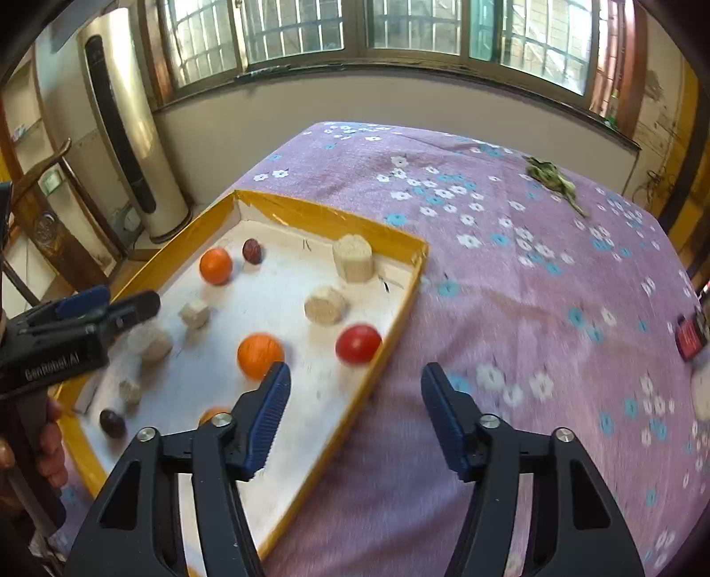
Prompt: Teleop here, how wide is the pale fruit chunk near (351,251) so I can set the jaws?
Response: 3.2 cm

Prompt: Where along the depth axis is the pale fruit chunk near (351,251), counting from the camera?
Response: 22.2 cm

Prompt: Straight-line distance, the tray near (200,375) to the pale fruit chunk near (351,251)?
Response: 16.0 cm

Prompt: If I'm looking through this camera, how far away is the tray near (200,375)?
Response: 18.7 cm

